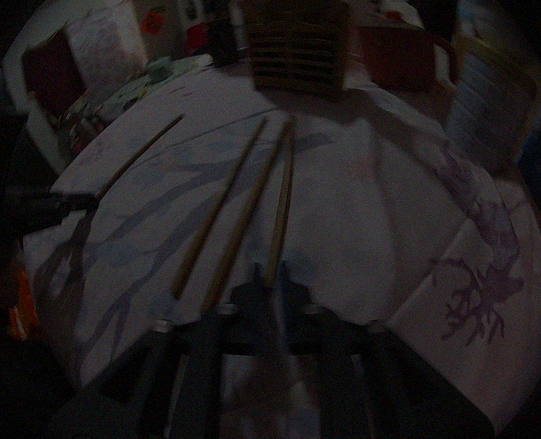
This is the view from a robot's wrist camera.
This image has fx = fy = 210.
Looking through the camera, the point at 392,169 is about 17.3 cm away.
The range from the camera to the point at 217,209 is 16.3 cm.
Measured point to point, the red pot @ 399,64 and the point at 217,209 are 37.0 cm apart.
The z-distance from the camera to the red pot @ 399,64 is 23.1 cm.
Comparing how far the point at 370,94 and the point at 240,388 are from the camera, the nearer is the point at 240,388.
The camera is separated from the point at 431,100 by 25.4 cm.
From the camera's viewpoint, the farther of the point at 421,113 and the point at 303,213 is the point at 421,113.
